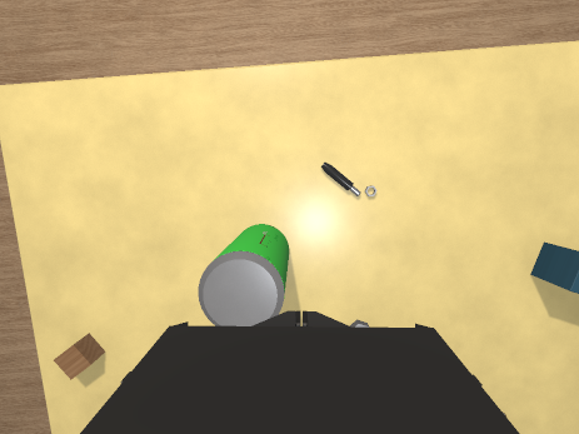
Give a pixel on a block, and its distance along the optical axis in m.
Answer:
(79, 355), 0.335 m

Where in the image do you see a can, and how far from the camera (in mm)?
[246,279], 211 mm

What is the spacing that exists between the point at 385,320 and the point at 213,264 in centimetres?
21.3

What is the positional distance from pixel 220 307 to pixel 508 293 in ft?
0.961

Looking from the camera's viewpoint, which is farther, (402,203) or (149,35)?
(149,35)

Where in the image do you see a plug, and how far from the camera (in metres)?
(340, 178), 0.326 metres

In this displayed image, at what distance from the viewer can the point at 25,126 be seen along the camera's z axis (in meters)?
0.337

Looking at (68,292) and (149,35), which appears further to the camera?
(149,35)

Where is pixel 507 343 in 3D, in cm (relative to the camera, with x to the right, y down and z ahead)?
(22.2, 12.9, 35.0)

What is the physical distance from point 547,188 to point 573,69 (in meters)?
0.111

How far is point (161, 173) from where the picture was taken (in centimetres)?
33.9

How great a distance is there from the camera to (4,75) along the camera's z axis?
3.557ft

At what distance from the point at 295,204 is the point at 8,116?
11.08 inches

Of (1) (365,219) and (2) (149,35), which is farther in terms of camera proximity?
(2) (149,35)

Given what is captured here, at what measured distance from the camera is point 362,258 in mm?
343

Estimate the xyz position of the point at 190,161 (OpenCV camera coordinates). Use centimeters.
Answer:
(-9.4, -5.2, 33.7)

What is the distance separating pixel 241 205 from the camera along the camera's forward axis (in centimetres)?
34.1

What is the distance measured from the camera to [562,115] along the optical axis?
1.061ft

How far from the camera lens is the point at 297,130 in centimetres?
33.1

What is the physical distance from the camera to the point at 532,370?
0.352 m
